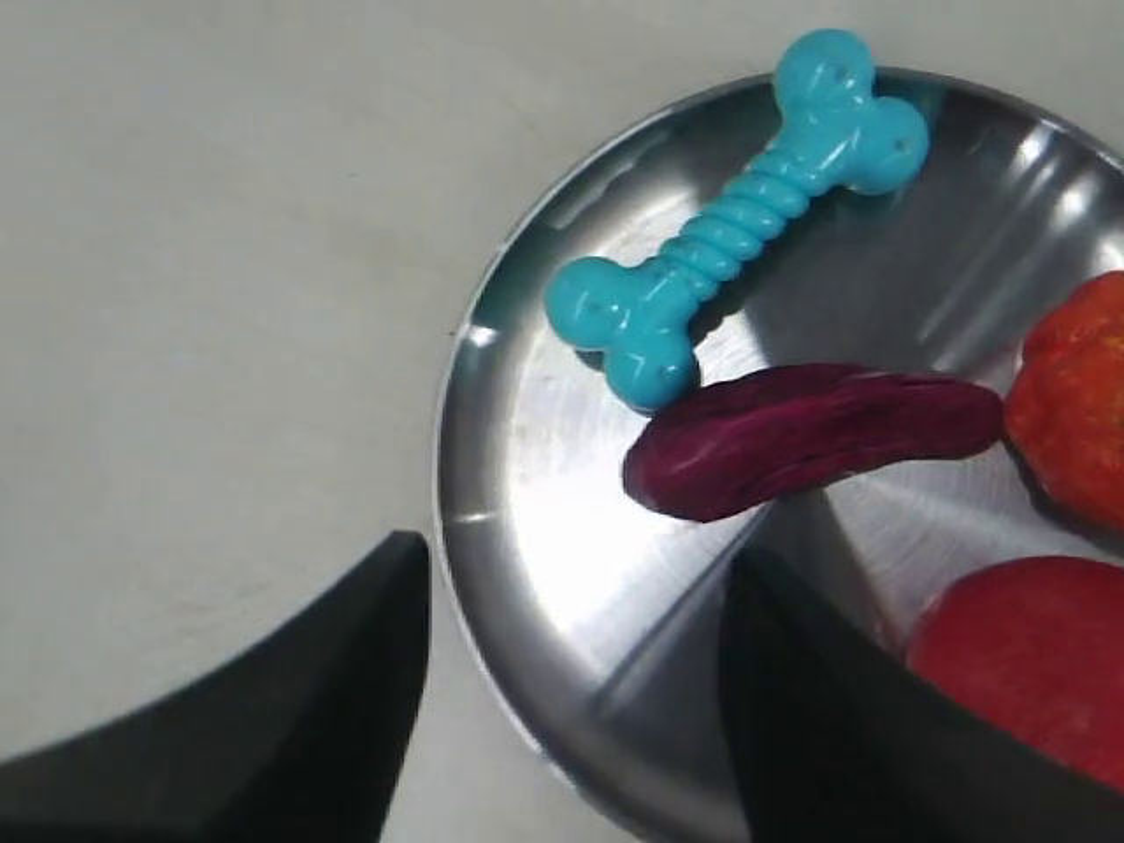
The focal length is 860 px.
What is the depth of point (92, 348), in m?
0.370
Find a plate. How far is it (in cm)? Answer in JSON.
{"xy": [562, 529], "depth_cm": 30.5}
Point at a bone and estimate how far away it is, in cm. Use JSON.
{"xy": [738, 218], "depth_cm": 28.3}
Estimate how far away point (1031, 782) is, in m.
0.066
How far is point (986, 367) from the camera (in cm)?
27.7
